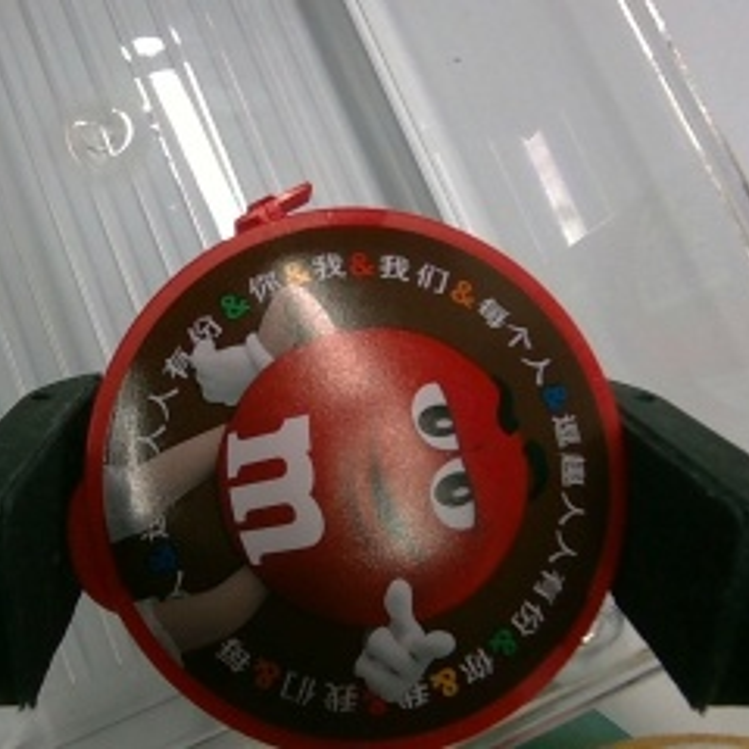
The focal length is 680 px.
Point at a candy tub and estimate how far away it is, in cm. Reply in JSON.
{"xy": [351, 482], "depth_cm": 6.7}
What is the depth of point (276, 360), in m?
0.069
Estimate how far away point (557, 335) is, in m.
0.071
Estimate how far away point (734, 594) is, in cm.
6.4
